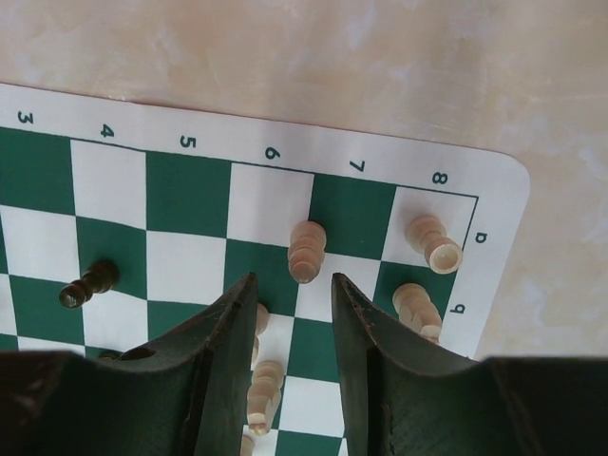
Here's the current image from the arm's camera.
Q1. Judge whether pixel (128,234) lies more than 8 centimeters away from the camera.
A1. yep

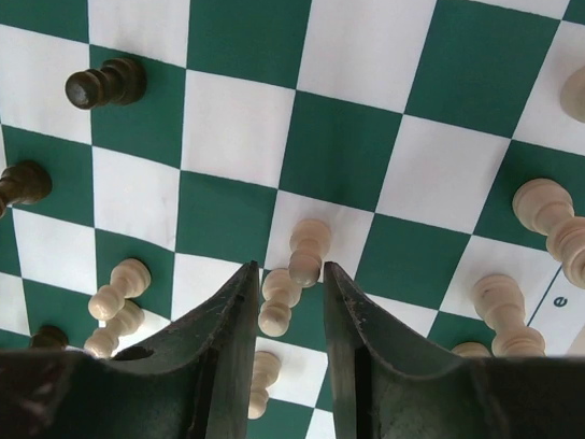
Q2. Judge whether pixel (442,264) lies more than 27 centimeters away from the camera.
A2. nope

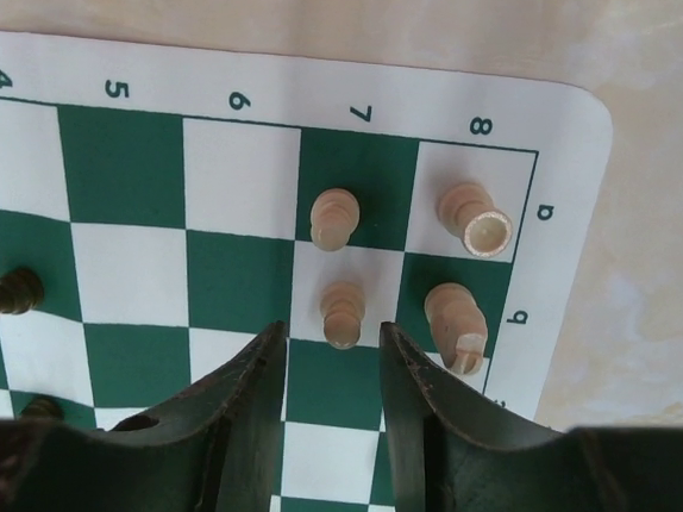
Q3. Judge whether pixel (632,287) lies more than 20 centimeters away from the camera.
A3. nope

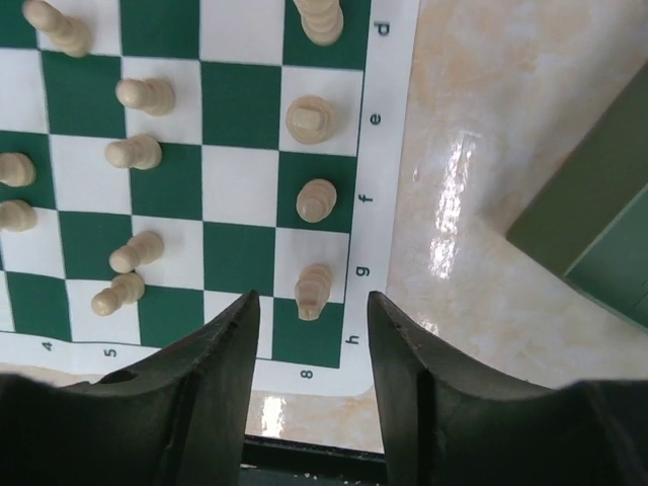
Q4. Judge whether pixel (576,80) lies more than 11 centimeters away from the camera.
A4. yep

